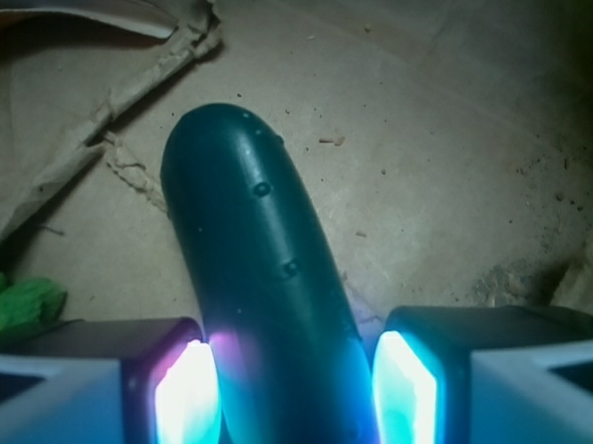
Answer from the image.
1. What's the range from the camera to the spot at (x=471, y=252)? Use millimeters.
Approximately 75 mm.
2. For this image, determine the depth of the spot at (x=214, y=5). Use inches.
Approximately 3.1 in.
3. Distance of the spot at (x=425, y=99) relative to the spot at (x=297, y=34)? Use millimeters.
Approximately 37 mm.
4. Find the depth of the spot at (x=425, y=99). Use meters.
Approximately 0.084 m.
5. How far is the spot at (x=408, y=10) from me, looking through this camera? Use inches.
Approximately 3.4 in.
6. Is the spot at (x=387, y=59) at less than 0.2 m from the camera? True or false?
True.
